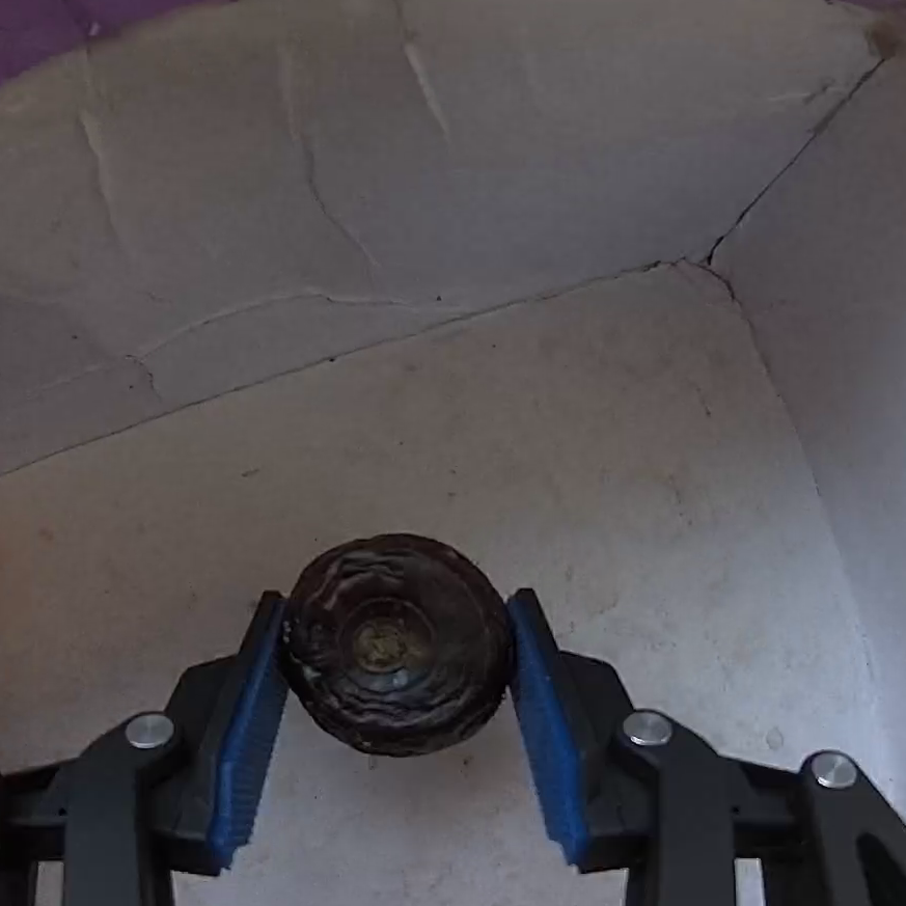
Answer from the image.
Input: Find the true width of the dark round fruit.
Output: 3.8cm
